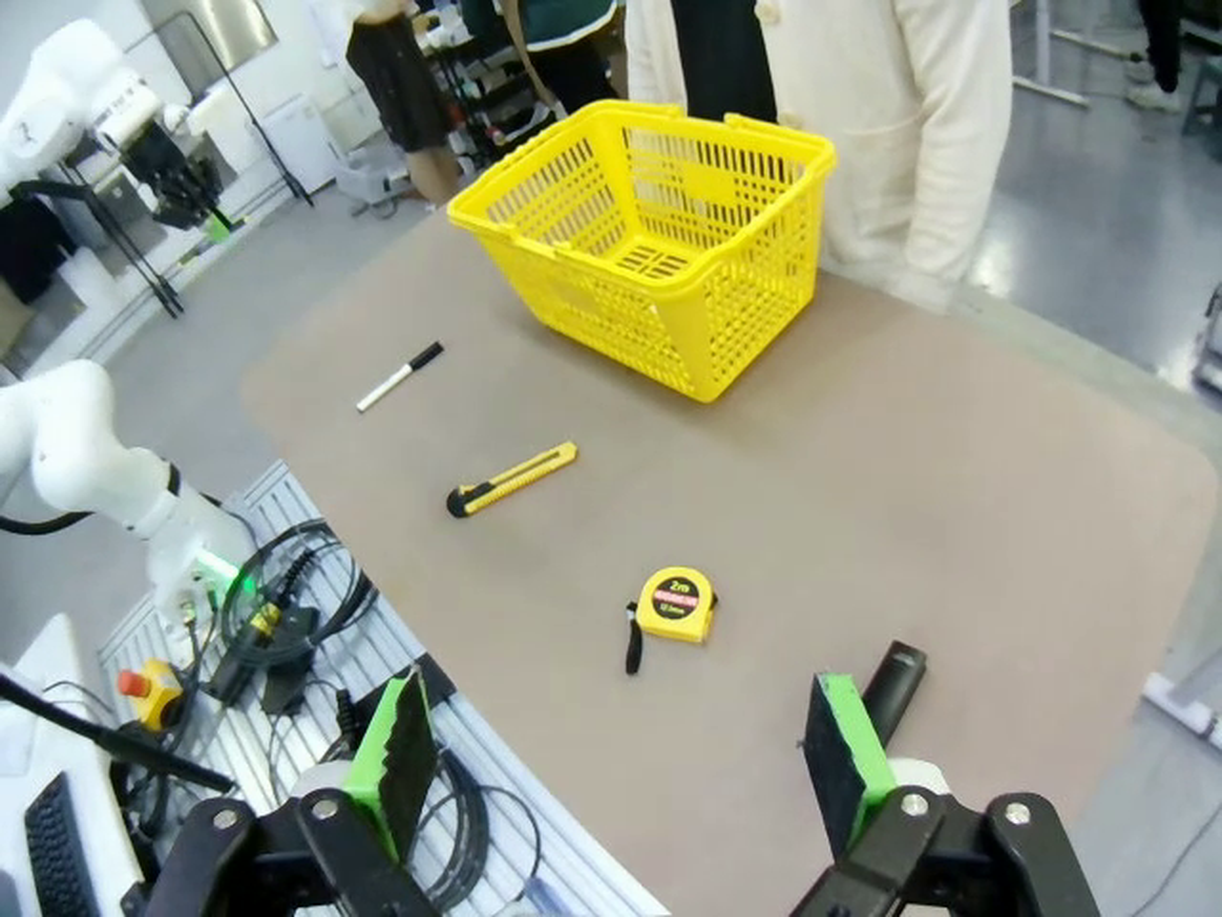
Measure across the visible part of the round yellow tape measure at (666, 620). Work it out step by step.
True size: about 6.8 cm
Opposite edges: (628, 619), (710, 622)
Apparent size = sqrt((710 - 628)^2 + (622 - 619)^2) = 82 px
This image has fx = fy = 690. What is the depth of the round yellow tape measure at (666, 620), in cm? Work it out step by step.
Depth = focal length * true size / apparent size = 690 * 6.8 / 82 = 57.2 cm
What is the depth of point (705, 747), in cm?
49.0
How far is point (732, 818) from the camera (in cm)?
45.2
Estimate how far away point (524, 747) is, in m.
0.530
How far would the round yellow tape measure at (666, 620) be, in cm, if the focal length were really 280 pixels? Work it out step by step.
Depth = focal length * true size / apparent size = 280 * 6.8 / 82 = 23.2 cm
